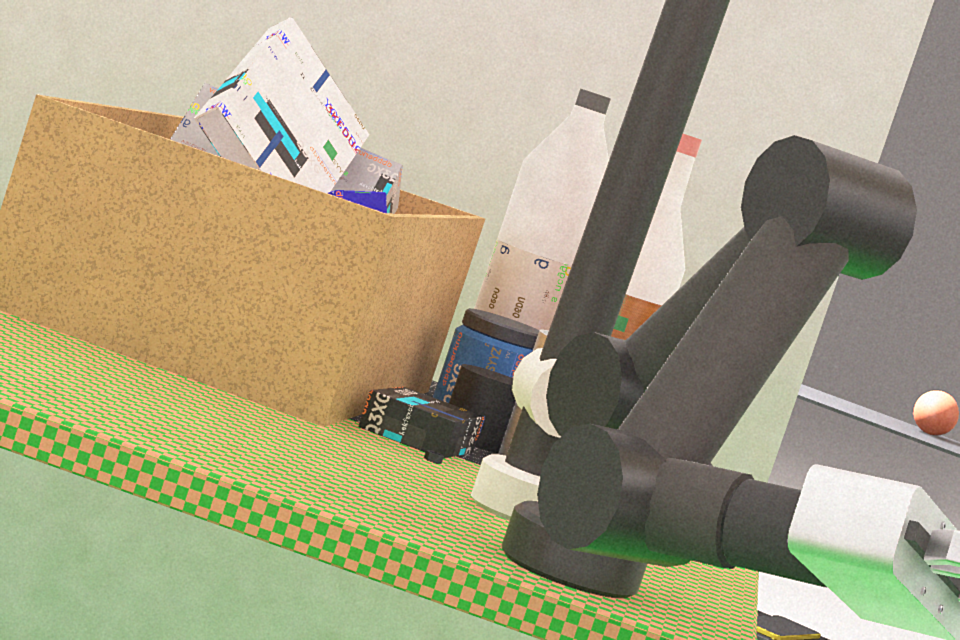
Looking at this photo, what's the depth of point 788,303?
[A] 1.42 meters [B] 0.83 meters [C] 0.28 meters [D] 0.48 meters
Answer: [A] 1.42 meters
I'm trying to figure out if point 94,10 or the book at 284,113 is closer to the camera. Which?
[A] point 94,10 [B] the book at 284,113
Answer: [B] the book at 284,113
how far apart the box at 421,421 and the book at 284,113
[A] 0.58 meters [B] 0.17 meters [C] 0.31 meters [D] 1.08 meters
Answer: [C] 0.31 meters
